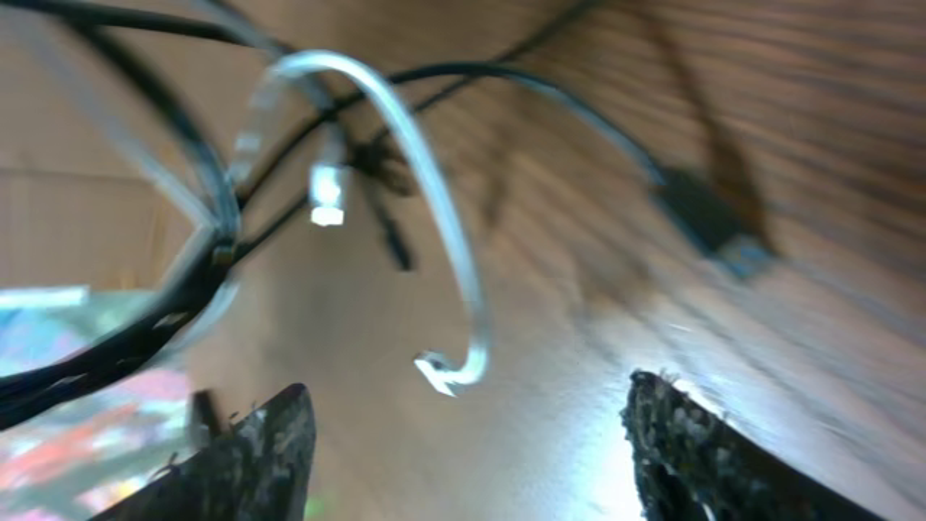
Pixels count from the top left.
<question>What does the black USB plug located at [699, 212] measure lengthwise?</question>
<answer>43 mm</answer>
<question>Depth reading at the black USB plug located at [699, 212]?</question>
<answer>150 mm</answer>
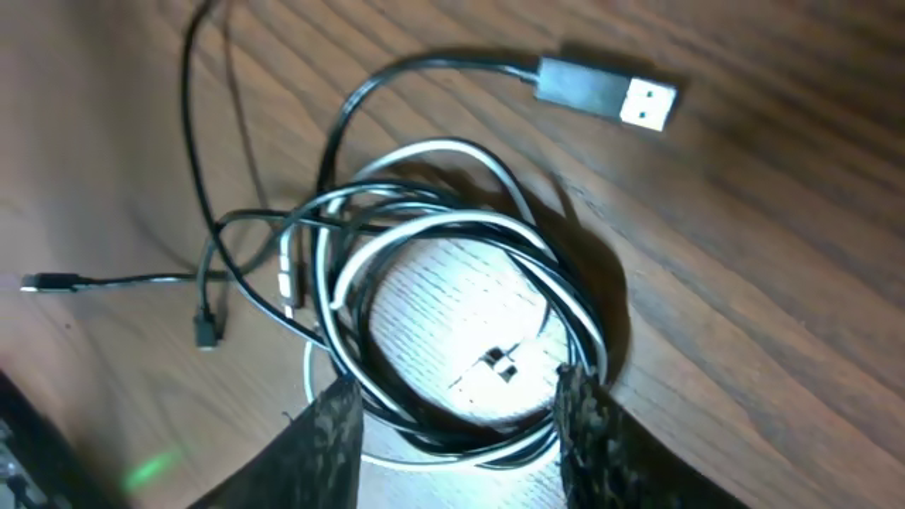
<question>Depth reading at the black USB plug located at [611, 94]?</question>
<answer>134 mm</answer>
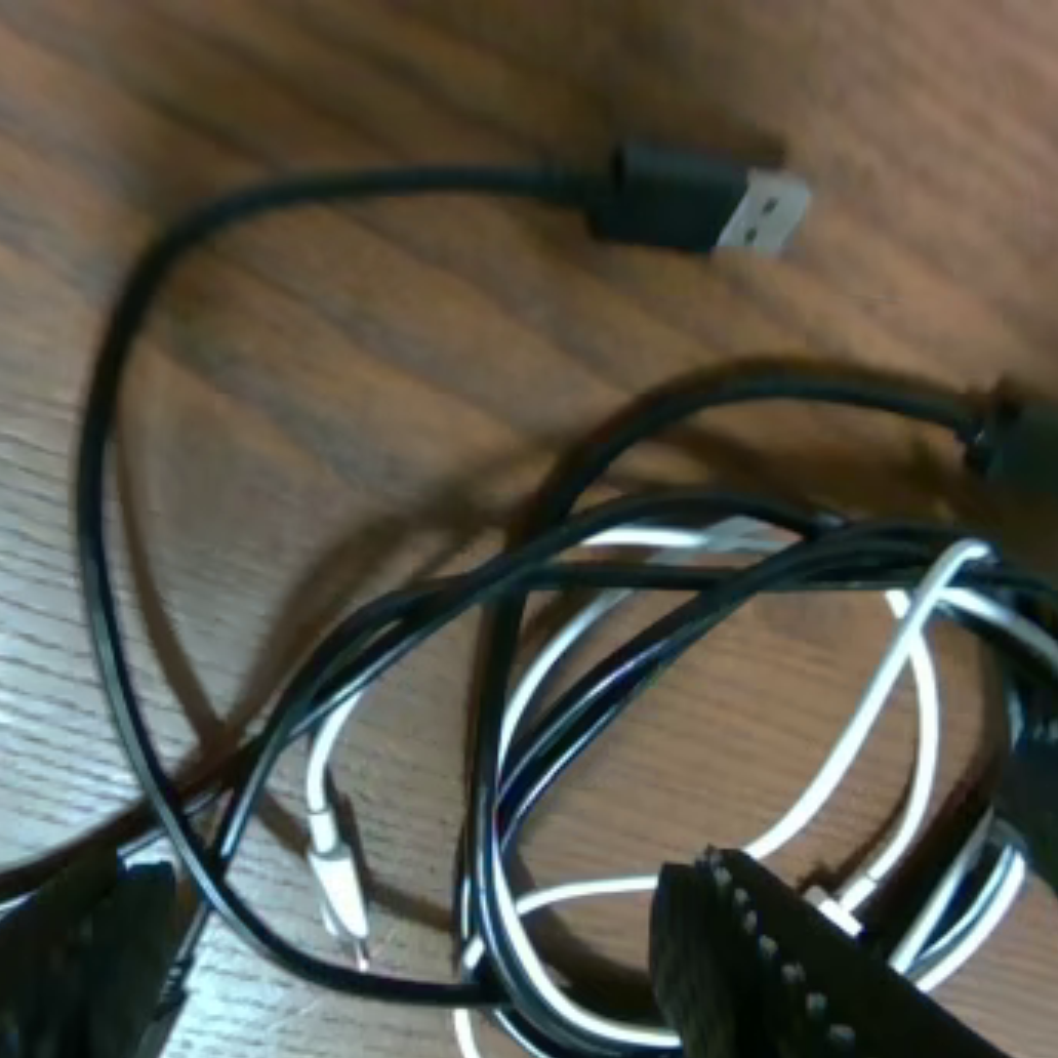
<question>Depth reading at the black USB plug located at [690, 201]?</question>
<answer>161 mm</answer>
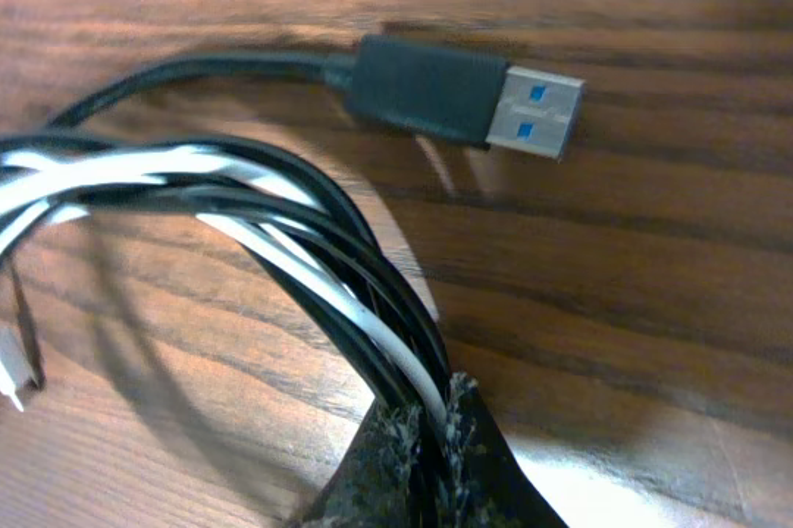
<question>Depth reading at the black USB plug located at [476, 101]?</question>
<answer>83 mm</answer>
